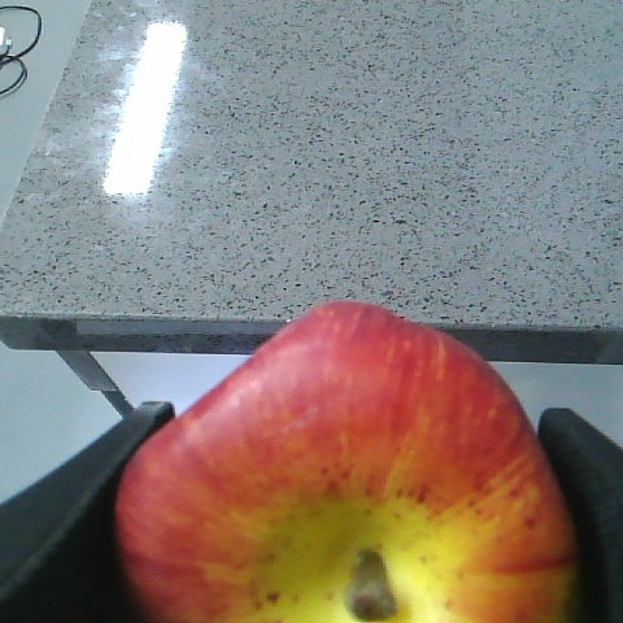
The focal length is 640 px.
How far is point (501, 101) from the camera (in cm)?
41.6
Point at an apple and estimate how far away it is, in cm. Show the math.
Location: (360, 476)
Edge pixels: (130, 462), (547, 462)
Span in pixels = 547 − 130 = 417 px
Physical span ≈ 5.8 cm
Depth = focal length × physical span / span in pixels = 640 × 5.8 / 417 = 8.9 cm
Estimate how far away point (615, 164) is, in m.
0.387
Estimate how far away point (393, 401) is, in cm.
8.6
